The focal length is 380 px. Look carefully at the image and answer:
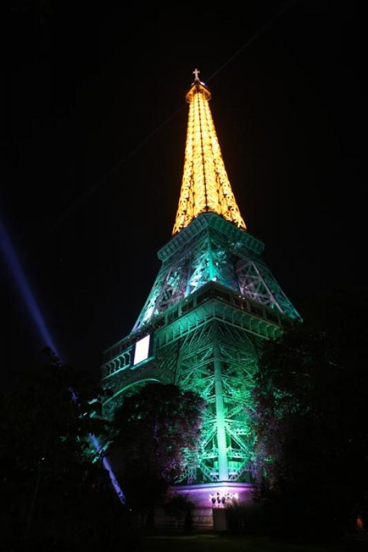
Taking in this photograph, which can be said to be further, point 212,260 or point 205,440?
point 212,260

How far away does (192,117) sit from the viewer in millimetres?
65062

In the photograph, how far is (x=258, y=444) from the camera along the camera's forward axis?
2128 centimetres

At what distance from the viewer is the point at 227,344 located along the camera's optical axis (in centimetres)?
2959

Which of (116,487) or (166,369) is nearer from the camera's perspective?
(116,487)

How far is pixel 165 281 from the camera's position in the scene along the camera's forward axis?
46.1 m

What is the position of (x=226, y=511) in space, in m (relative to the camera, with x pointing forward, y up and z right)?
(19.30, -11.90, 2.16)

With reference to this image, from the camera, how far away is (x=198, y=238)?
46.2 meters

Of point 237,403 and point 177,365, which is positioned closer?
point 237,403

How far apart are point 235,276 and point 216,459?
2281cm

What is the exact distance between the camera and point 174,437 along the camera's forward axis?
877 inches

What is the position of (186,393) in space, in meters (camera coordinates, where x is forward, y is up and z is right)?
(24.50, -7.54, 0.18)

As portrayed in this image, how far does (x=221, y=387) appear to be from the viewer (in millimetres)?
25438

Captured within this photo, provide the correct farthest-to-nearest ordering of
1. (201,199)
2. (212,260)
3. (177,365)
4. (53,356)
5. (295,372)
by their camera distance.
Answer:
(201,199) → (212,260) → (177,365) → (295,372) → (53,356)

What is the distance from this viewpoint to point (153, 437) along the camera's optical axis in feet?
72.7

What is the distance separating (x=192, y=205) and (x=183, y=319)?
989 inches

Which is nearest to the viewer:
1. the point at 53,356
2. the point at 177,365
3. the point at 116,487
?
the point at 53,356

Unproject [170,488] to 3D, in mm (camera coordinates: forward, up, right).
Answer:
(23250, -12908, -798)

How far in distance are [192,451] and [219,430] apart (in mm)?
2172

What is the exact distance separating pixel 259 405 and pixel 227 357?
7513 millimetres

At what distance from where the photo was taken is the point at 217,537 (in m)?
16.5

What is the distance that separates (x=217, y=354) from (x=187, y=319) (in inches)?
284

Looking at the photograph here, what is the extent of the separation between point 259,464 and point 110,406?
21912 mm
